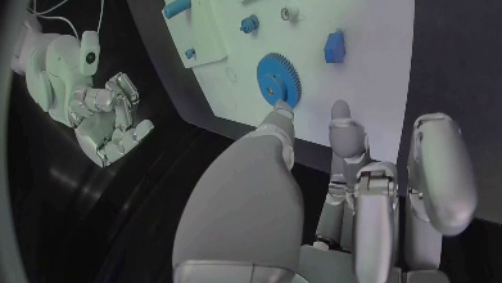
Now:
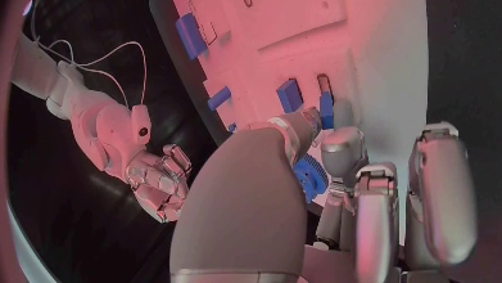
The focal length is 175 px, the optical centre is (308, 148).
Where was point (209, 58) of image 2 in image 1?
out of view
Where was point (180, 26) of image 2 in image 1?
out of view
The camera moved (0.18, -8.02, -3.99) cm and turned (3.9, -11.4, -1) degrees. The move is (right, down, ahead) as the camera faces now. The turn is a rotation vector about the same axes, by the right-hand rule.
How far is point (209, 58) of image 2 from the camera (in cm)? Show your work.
In image 1: out of view, so can't triangulate
Depth ≈ 26.6 cm
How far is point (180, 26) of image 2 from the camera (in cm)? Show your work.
In image 1: out of view, so can't triangulate
Depth ≈ 20.7 cm
